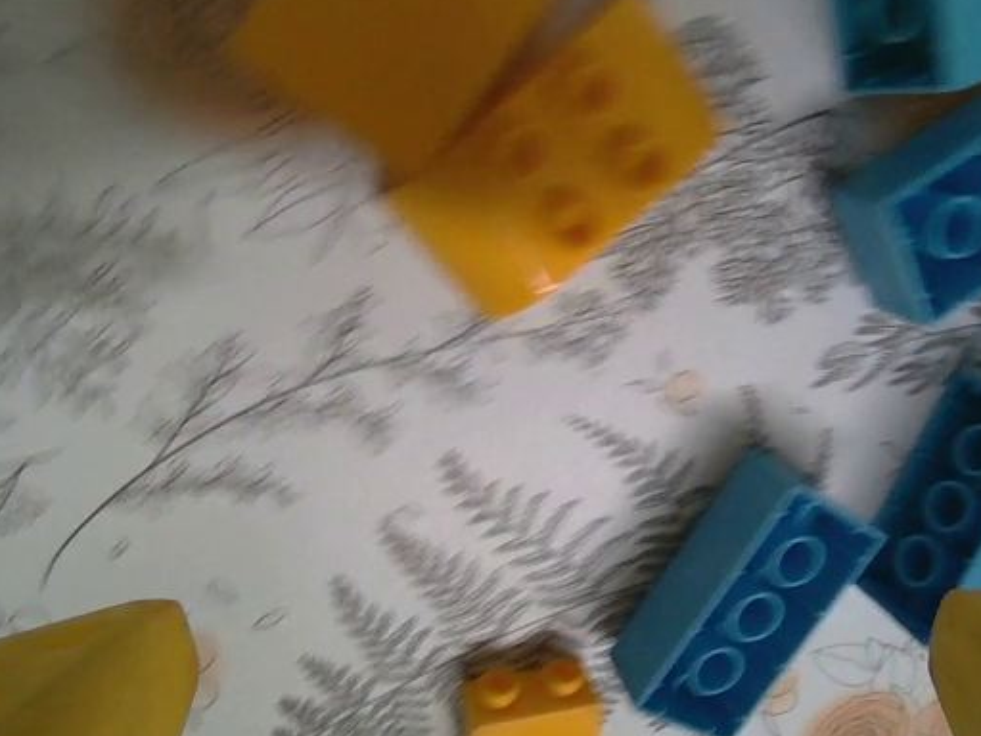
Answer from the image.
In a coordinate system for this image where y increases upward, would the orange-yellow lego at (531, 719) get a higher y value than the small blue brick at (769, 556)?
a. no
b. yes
a. no
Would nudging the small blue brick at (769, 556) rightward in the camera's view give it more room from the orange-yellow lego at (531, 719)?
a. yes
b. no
a. yes
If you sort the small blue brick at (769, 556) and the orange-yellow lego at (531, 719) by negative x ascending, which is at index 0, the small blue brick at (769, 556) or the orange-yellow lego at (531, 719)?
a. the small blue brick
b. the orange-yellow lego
a. the small blue brick
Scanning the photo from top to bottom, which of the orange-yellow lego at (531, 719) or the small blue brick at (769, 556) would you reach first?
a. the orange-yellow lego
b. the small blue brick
b. the small blue brick
